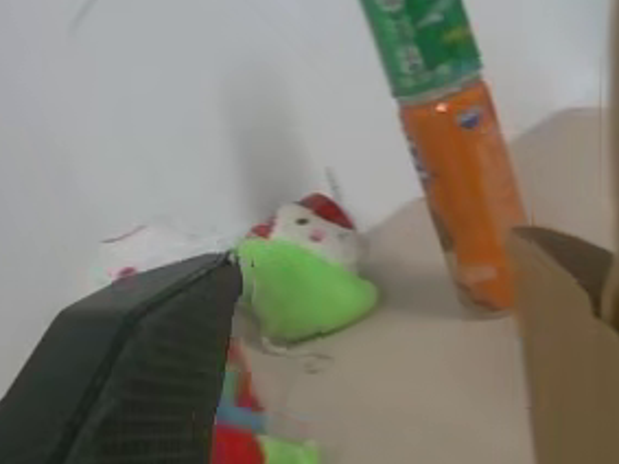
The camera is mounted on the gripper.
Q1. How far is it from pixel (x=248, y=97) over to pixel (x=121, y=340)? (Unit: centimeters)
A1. 59.9 centimeters

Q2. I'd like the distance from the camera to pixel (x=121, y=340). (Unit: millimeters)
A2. 77 millimeters

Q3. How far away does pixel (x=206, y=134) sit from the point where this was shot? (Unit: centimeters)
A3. 64.7 centimeters

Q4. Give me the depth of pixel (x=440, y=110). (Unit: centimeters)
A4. 48.1 centimeters

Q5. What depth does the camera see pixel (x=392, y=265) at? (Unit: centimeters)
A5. 64.1 centimeters

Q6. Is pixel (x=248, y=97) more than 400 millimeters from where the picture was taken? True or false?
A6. true

